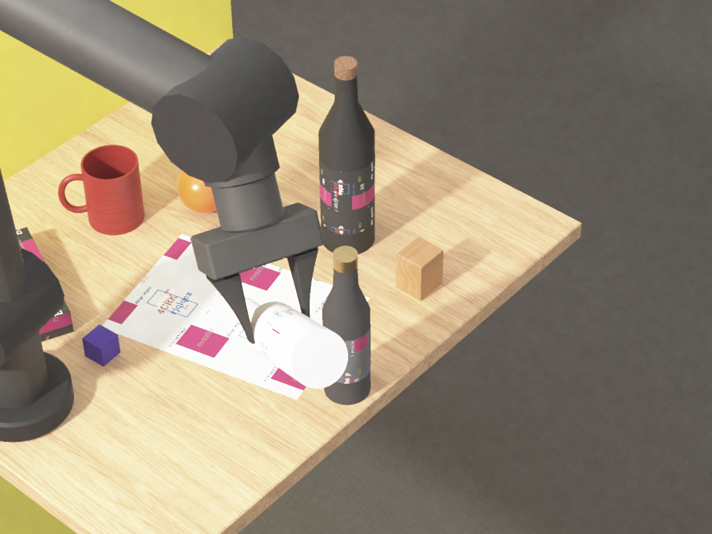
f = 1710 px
What depth would a depth sensor at the camera report for the block at (101,345)? Measure in meters. Reply in plain English. The block at (101,345) is at a depth of 2.21 m.
How far off is the point at (61,404) from whoever took this picture? Measure in meters. Reply in plain English. Judging by eye, the point at (61,404) is 2.13 m from the camera.
What distance is the mug at (109,190) from the camera at? Measure in meters. Reply in plain English. From where the picture was taken, the mug at (109,190) is about 2.36 m away.
Distance between the block at (101,345) and the point at (302,93) please
Measure in meters. Reply in plain English. The real-world distance between the block at (101,345) and the point at (302,93) is approximately 0.64 m.
